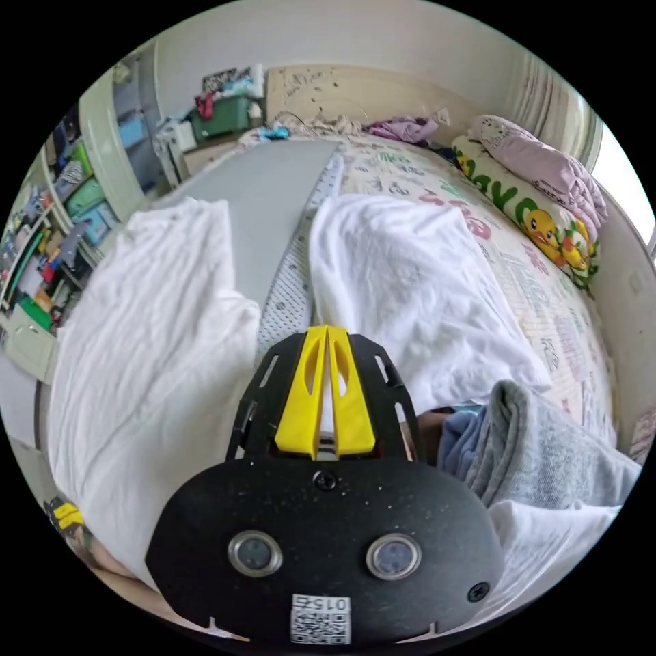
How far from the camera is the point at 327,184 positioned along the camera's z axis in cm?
42.3

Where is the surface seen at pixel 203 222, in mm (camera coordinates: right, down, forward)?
(-252, -223, 311)

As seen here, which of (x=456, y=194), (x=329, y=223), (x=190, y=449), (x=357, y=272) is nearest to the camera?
(x=190, y=449)

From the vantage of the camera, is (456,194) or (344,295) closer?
(344,295)

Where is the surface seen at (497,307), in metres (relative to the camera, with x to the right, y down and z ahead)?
(0.248, -0.035, 0.216)

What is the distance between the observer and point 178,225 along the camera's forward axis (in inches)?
12.56

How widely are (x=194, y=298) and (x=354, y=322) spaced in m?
0.23

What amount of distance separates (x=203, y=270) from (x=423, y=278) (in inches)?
12.68

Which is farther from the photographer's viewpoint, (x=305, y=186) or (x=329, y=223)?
(x=305, y=186)

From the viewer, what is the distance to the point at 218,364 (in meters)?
0.20

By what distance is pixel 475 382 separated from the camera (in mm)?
152

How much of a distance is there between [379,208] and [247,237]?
9.36 inches

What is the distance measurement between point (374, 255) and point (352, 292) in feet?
0.22

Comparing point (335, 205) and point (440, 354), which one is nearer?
point (440, 354)

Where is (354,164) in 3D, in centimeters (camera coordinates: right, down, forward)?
(10.0, -60.7, 54.4)

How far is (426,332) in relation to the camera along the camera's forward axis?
7.48 inches

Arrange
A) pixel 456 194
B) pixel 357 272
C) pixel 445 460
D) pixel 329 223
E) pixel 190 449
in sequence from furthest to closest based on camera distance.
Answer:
pixel 456 194
pixel 329 223
pixel 357 272
pixel 190 449
pixel 445 460

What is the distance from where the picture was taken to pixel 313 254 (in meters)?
0.27

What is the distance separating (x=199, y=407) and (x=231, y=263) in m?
0.21

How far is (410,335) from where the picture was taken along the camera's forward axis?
0.19 meters

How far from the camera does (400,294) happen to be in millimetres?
218

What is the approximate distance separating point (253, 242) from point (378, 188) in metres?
0.38

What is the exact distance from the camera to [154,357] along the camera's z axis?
200mm
